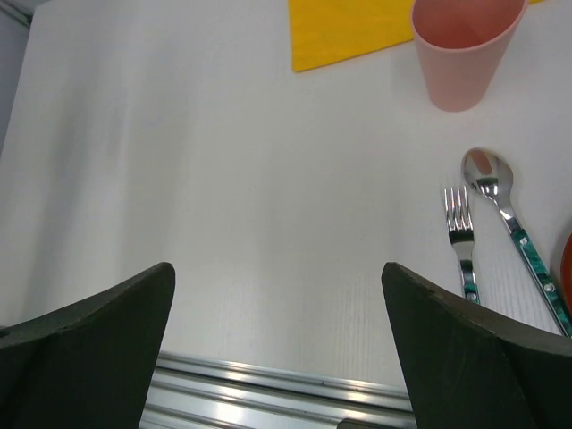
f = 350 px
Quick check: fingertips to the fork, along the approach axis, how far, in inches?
About 6.3 in.
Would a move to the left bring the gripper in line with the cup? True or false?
False.
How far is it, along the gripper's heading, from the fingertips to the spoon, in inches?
About 7.2 in.
